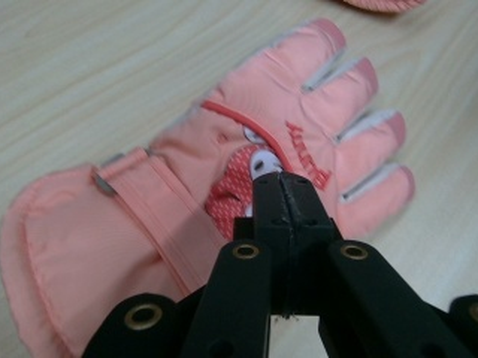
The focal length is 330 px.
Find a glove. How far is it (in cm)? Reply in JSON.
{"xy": [115, 234], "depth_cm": 11.1}
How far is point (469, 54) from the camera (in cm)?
24.5
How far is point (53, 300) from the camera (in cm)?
10.3
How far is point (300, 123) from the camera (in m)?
0.144
